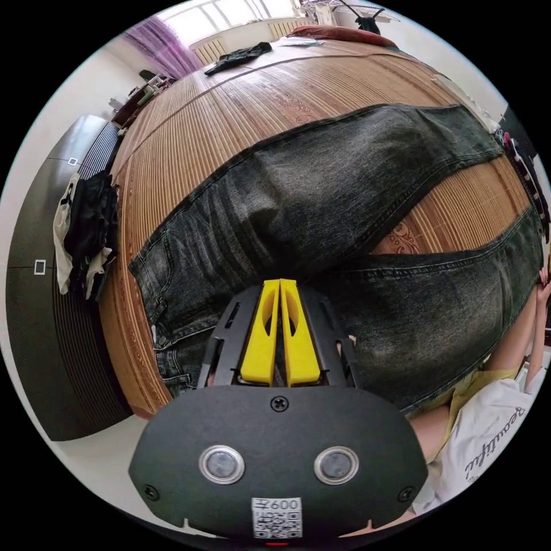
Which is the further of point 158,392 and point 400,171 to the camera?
point 158,392

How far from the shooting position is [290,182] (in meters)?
0.24

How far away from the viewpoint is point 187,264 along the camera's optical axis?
0.29 metres

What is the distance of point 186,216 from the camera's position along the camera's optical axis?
30.0 centimetres

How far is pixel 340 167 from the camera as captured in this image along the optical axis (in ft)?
0.69

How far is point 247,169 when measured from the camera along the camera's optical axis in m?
0.27

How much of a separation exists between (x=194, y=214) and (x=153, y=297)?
0.687ft

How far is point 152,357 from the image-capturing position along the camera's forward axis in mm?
322

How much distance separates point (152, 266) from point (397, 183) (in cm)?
51.4

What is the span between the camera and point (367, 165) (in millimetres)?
190

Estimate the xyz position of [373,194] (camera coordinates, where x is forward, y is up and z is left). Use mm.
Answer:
(195, 127, -142)

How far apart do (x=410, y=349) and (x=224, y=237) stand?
36.1cm

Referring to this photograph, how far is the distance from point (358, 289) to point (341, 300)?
0.03 m

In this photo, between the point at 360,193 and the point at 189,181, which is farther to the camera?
the point at 189,181

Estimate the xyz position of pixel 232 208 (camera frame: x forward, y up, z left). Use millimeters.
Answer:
(262, 126, 79)

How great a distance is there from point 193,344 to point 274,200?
301 millimetres

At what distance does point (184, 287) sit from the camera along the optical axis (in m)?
0.28

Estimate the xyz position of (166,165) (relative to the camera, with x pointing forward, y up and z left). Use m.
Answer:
(0.341, 0.343, 0.332)

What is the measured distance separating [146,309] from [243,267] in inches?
11.78

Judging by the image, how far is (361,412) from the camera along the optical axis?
1.61 inches

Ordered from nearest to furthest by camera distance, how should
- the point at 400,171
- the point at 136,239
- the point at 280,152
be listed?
1. the point at 400,171
2. the point at 280,152
3. the point at 136,239

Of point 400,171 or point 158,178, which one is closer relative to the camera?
point 400,171

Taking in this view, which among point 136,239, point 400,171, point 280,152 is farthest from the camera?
point 136,239
